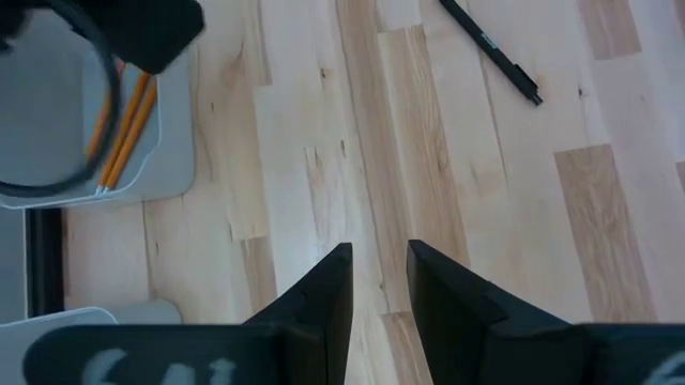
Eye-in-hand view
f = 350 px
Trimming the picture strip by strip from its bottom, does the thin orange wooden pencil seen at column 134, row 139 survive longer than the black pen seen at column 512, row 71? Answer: no
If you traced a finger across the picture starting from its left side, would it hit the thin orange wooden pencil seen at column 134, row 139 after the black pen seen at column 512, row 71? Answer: no
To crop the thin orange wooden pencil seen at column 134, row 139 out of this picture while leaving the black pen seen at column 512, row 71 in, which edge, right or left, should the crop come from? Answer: left
